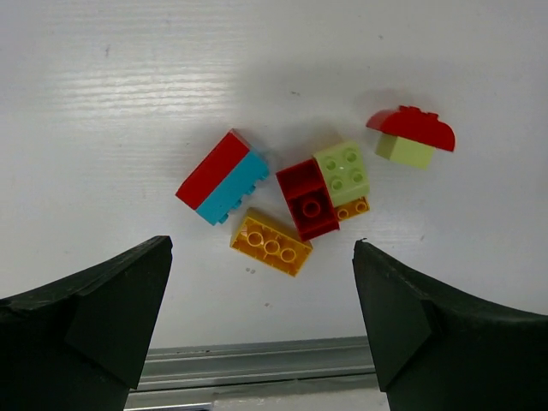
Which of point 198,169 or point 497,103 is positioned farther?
point 497,103

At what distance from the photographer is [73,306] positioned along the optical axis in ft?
0.258

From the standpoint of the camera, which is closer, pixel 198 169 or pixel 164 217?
pixel 198 169

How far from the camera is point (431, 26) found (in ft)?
0.844

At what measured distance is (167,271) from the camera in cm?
14.8

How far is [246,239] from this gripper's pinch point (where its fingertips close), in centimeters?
13.5

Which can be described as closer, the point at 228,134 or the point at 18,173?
the point at 228,134

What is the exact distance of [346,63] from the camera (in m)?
0.261

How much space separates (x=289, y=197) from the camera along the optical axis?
0.248 meters

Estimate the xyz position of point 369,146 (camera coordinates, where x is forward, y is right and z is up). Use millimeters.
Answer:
(284, 81, 52)

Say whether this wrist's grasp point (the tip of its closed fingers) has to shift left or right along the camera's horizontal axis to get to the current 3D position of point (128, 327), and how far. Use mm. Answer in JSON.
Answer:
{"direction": "left", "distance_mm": 41}

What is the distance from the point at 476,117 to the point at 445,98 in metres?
0.034

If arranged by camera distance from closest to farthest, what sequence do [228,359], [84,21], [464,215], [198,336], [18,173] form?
1. [84,21]
2. [18,173]
3. [464,215]
4. [198,336]
5. [228,359]

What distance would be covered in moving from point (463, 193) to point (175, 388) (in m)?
0.360

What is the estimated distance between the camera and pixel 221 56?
253 mm

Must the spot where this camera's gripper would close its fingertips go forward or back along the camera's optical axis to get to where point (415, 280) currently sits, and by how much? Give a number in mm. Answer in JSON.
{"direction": "back", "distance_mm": 54}

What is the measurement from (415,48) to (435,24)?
22mm

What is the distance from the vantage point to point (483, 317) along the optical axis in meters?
0.063

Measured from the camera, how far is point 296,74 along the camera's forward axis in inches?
10.28

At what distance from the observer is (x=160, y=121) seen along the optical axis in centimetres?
26.5

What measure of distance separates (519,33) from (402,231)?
0.601 ft

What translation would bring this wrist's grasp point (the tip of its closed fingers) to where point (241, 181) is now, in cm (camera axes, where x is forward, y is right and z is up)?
(10.4, -1.9, 3.7)

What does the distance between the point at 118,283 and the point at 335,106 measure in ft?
0.728

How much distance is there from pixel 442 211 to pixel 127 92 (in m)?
0.288

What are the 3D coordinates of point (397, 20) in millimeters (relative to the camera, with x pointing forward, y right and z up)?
(254, 94, 143)

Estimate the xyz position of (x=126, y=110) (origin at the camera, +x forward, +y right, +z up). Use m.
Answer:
(0.260, -0.115, 0.077)

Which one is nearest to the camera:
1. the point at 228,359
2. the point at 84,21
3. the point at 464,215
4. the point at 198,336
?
the point at 84,21
